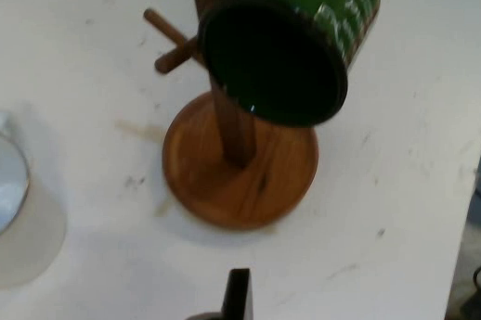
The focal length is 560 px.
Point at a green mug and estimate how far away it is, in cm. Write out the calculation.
Pixel: (280, 43)
Edges: (200, 45), (360, 45)
Apparent span = 360 − 200 = 160 px
Actual span ≈ 9.1 cm
Distance from the camera = focal length × actual span ÷ apparent span = 560 × 9.1 ÷ 160 = 31.9 cm
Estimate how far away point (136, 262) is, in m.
0.505
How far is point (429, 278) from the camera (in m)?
0.492
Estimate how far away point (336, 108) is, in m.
0.314
